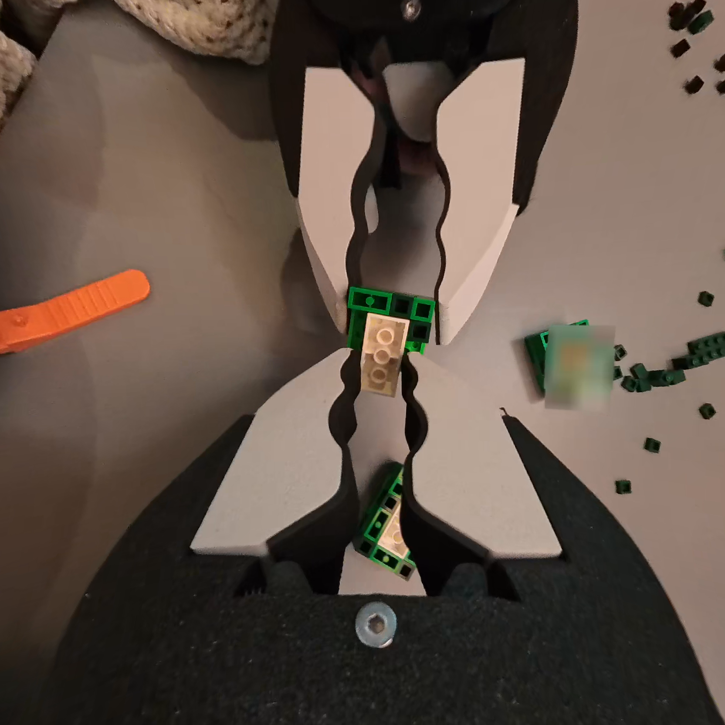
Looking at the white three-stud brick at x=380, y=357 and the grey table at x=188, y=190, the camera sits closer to the white three-stud brick.
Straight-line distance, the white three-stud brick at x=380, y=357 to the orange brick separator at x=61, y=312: 0.156 m.
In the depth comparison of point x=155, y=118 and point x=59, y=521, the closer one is point x=59, y=521.
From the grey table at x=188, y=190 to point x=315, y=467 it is 0.183 m.
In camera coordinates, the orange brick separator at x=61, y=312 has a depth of 0.176 m.
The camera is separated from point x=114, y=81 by 0.198 m.
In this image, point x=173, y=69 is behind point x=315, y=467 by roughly 0.125 m.
